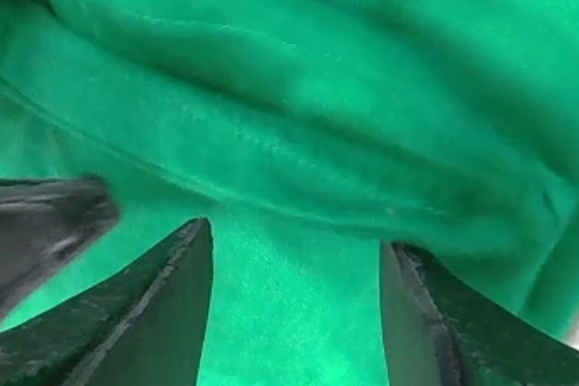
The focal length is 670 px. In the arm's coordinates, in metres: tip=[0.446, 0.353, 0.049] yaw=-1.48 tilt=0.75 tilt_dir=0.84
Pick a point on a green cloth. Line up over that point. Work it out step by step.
Green cloth: at (435, 21)
Spot straight below the gripper: (311, 222)
Gap right in the picture: about 0.023 m
Gap up in the picture: about 0.046 m
Picture right, in the arm's axes = (cos(yaw), sin(yaw)) = (cos(-1.48), sin(-1.48)) = (0.091, -0.996)
Picture up, in the arm's axes = (-sin(yaw), cos(yaw)) = (0.996, 0.091)
Move = gap right * picture right + gap up * picture up = 0.023 * (0.091, -0.996) + 0.046 * (0.996, 0.091) = (0.048, -0.019) m
New position = tip + move = (0.446, 0.353) + (0.048, -0.019) = (0.494, 0.334) m
Distance to move = sqrt(0.048^2 + (-0.019)^2) = 0.052 m
Lined up before moving (within 0.02 m)? 0.052 >= 0.02, so no
